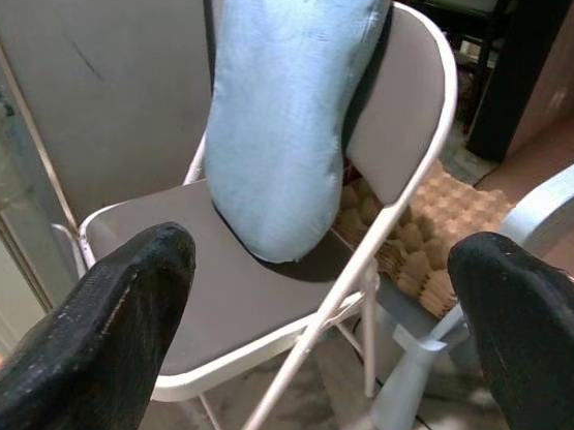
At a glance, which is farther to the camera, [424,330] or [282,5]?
[424,330]

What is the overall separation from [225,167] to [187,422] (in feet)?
1.760

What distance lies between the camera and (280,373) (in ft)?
1.833

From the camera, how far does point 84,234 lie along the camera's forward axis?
69.3 cm

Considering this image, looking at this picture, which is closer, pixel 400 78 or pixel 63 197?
pixel 400 78

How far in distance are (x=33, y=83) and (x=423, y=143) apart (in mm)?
669

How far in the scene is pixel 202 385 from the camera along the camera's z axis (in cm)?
49.1

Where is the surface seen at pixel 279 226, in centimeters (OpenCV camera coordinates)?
(-1.1, 1.6, 58.2)

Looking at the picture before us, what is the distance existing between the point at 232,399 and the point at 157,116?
2.056ft

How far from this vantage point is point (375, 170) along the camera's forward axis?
0.515 meters

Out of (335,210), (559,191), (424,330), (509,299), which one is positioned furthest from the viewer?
(424,330)

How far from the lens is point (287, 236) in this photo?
1.898 ft

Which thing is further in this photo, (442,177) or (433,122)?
(442,177)

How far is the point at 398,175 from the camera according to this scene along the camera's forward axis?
0.493 metres

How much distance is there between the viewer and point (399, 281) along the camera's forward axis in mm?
707

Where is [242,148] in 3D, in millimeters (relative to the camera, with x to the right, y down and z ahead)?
(-68, -101, 634)

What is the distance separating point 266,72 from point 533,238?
15.23 inches

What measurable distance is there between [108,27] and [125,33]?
0.033 meters

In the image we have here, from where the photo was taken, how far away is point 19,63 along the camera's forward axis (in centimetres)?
70.4

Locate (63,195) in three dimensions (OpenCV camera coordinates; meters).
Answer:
(-0.457, -0.039, 0.850)

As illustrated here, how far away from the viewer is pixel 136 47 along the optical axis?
81.7cm

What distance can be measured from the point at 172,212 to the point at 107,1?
0.400 m

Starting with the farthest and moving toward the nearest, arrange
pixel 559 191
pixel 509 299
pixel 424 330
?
pixel 424 330 > pixel 559 191 > pixel 509 299
